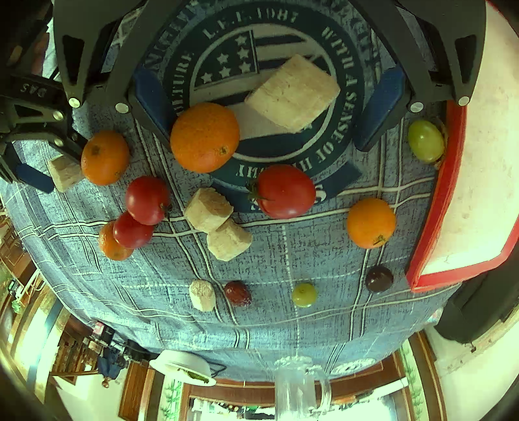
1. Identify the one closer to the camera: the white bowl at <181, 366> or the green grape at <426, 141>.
green grape
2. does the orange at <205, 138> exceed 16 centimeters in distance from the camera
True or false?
False.
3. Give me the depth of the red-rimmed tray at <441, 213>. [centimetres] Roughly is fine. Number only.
10
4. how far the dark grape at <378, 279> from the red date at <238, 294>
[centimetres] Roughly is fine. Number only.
13
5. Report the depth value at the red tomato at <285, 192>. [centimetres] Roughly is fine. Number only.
10
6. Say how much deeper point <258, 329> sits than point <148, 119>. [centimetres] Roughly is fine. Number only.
16
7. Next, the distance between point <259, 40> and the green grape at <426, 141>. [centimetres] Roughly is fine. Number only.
11
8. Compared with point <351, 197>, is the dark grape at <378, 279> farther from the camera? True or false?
True.
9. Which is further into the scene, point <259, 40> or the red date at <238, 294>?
red date at <238, 294>
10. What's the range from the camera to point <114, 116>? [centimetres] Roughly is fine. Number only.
10
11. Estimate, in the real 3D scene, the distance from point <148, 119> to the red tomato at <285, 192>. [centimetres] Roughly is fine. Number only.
8
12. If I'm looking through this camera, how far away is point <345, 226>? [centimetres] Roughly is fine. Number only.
14
